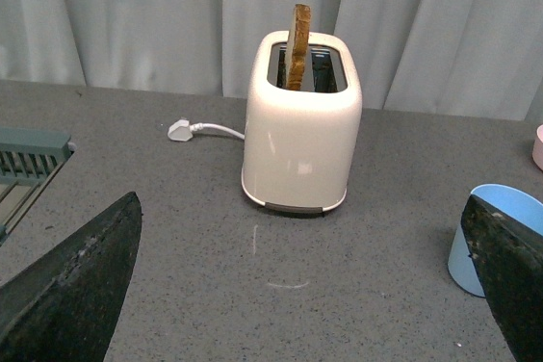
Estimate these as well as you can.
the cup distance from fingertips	40.0 cm
